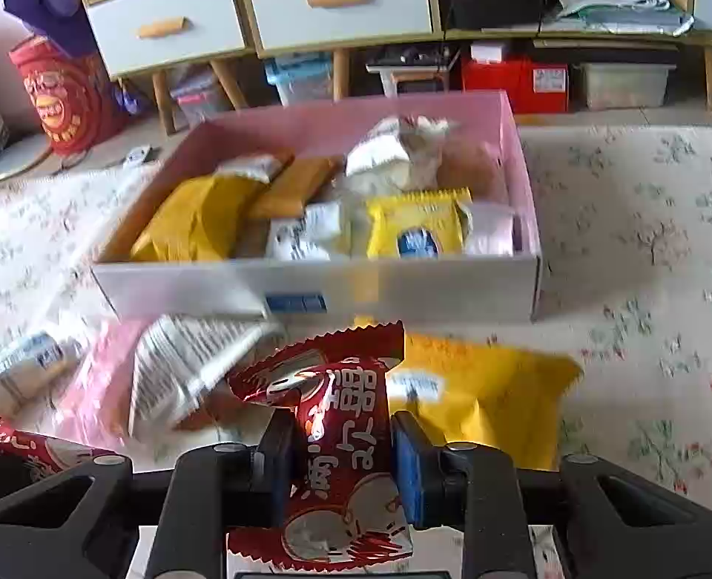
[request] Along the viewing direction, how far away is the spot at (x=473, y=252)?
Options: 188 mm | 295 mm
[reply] 295 mm
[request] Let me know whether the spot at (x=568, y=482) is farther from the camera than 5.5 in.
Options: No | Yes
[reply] No
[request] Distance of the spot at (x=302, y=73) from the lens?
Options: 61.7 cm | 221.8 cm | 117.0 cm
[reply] 117.0 cm
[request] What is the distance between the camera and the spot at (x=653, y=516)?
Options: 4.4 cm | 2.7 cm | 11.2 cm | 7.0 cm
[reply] 7.0 cm
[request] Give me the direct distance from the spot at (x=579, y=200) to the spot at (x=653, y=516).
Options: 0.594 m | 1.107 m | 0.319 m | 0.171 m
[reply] 0.319 m
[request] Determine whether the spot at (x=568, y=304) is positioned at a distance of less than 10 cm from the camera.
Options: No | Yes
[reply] No
